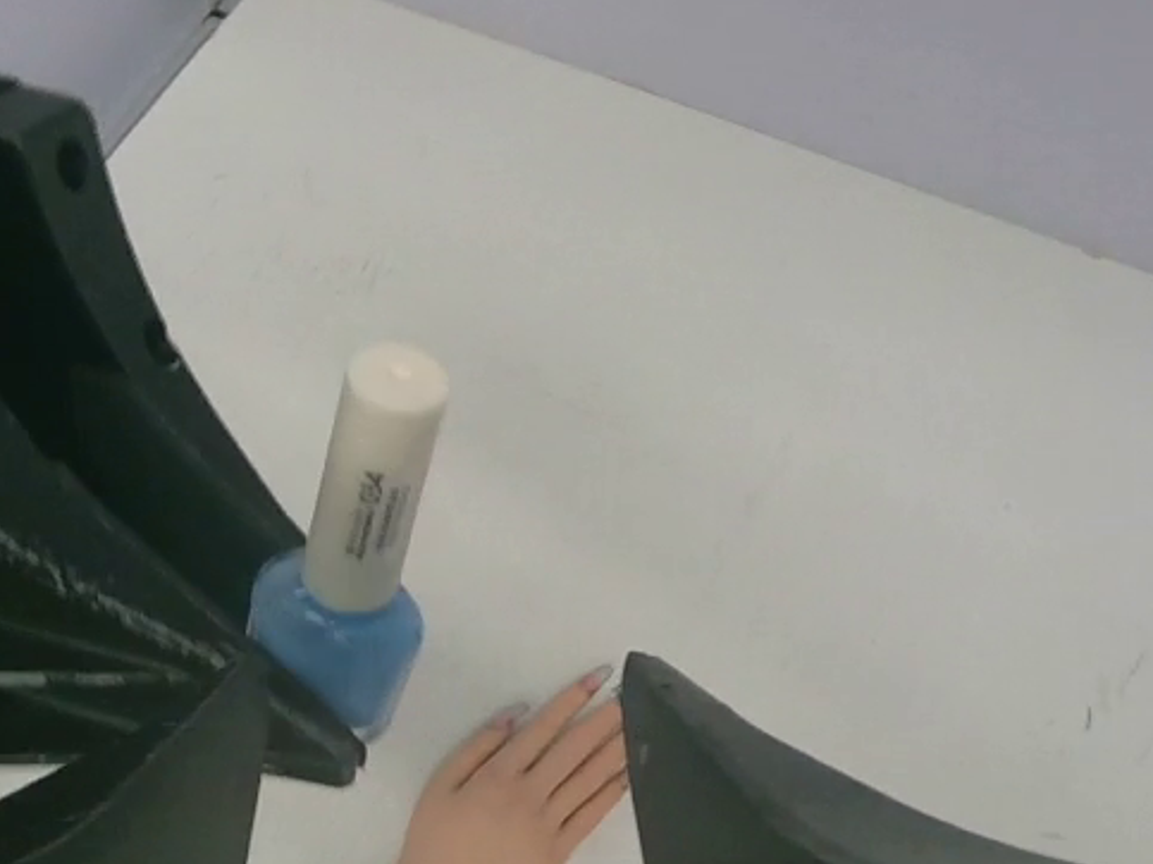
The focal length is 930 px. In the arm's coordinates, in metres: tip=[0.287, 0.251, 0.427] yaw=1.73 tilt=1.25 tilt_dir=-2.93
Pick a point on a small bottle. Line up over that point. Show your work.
Small bottle: pixel (335, 614)
Spot straight below the gripper: (565, 846)
Offset right in the picture ≈ -0.018 m
Offset up in the picture ≈ 0.011 m
Picture right, in the arm's axes = (cos(yaw), sin(yaw)) = (cos(1.73), sin(1.73)) = (-0.159, 0.987)
Picture up, in the arm's axes = (-sin(yaw), cos(yaw)) = (-0.987, -0.159)
Move = offset right · picture right + offset up · picture up = -0.018 · (-0.159, 0.987) + 0.011 · (-0.987, -0.159) = (-0.008, -0.020) m
Target = tip + move = (0.287, 0.251) + (-0.008, -0.020) = (0.279, 0.231) m
Distance to move = √((-0.008)² + (-0.020)²) = 0.022 m
Lined up to begin with (within 0.02 m)? 0.022 ≥ 0.02, so no
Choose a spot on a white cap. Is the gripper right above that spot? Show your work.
White cap: pixel (392, 399)
Spot straight below the gripper: (565, 846)
Offset right in the picture ≈ 0.000 m
Offset up in the picture ≈ 0.028 m
Picture right, in the arm's axes = (cos(yaw), sin(yaw)) = (cos(1.73), sin(1.73)) = (-0.159, 0.987)
Picture up, in the arm's axes = (-sin(yaw), cos(yaw)) = (-0.987, -0.159)
Move = offset right · picture right + offset up · picture up = 0.000 · (-0.159, 0.987) + 0.028 · (-0.987, -0.159) = (-0.028, -0.004) m
Target = tip + move = (0.287, 0.251) + (-0.028, -0.004) = (0.259, 0.247) m
Distance to move = √((-0.028)² + (-0.004)²) = 0.028 m
Lined up (within 0.02 m)? 0.028 ≥ 0.02, so no
